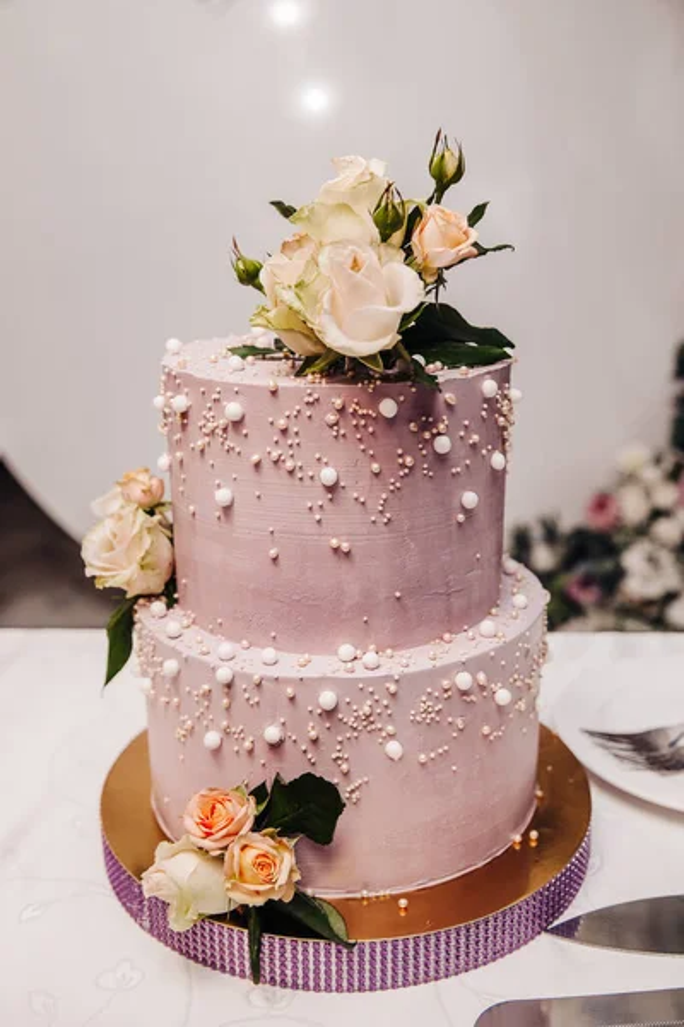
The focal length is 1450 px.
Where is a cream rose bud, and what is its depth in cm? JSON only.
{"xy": [365, 296], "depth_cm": 68.2}
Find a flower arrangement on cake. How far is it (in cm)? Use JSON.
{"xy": [373, 278], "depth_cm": 68.4}
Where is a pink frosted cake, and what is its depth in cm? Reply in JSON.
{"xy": [330, 572], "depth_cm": 74.9}
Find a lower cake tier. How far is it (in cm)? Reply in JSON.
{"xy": [361, 736], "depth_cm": 75.5}
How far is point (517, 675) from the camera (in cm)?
79.9
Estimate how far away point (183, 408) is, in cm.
76.7
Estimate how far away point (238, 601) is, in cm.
77.2
